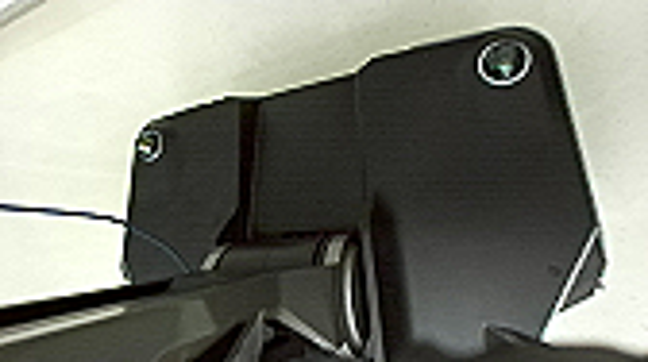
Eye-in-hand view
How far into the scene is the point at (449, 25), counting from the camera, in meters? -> It's 0.710 m away.
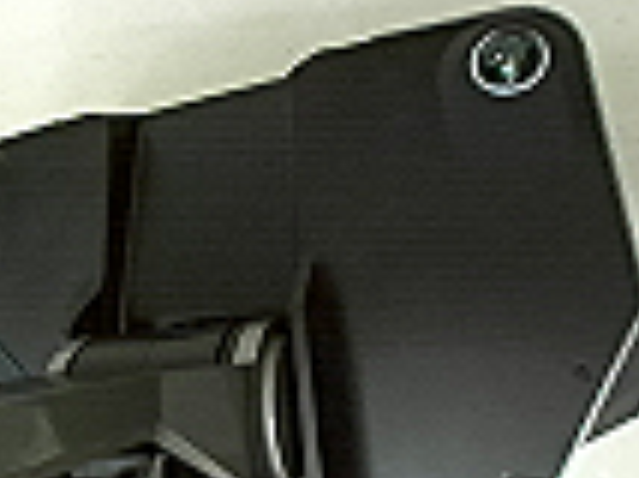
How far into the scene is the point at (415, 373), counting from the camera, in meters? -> It's 0.396 m away.
